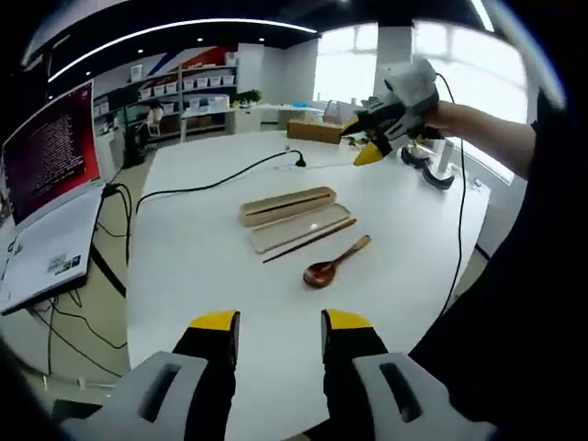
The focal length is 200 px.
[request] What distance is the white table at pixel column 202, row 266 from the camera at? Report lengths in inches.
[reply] 11.7 in
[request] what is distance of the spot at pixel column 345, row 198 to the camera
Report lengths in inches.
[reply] 19.9 in
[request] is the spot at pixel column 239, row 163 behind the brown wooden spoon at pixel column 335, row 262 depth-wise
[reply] yes
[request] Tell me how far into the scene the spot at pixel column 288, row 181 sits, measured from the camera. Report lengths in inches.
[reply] 22.2 in
